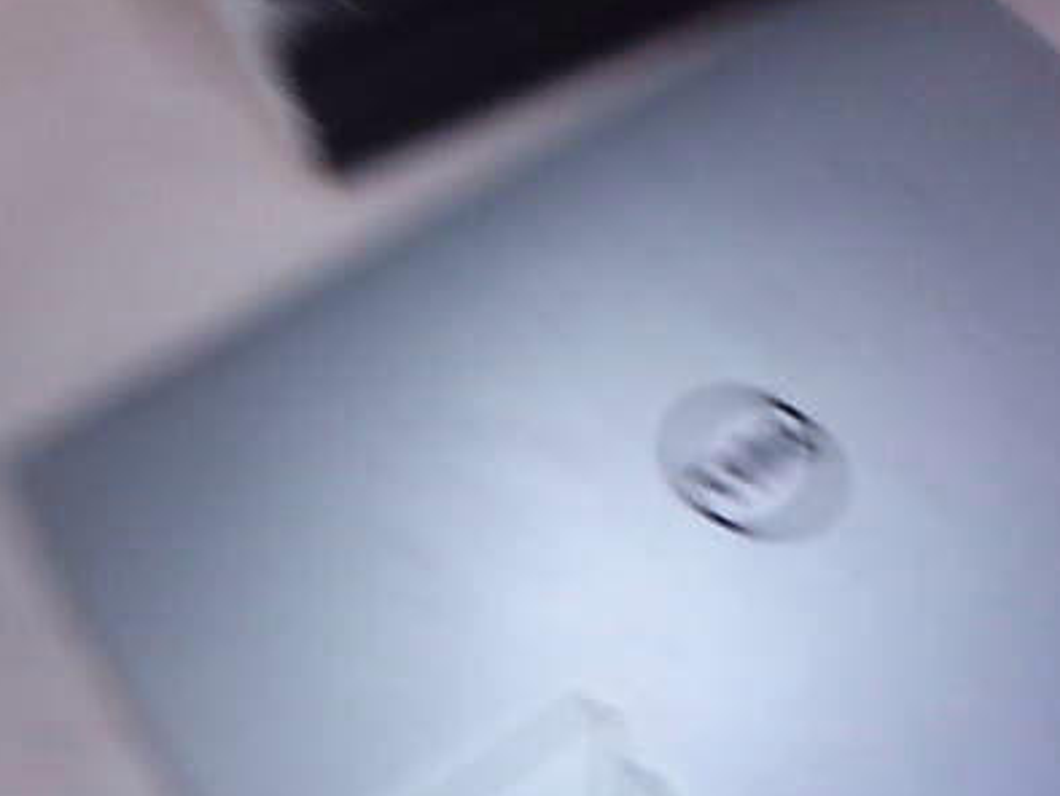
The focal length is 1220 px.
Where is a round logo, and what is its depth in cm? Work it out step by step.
Location: (743, 453)
Opposite edges: (666, 420), (842, 508)
Size in the image = √((842 - 666)² + (508 - 420)²) = 197 px
Physical size ≈ 4.9 cm
Distance = focal length · physical size / size in the image = 1220 · 4.9 / 197 = 30.3 cm
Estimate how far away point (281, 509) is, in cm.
30.3
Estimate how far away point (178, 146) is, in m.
0.372
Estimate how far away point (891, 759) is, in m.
0.274
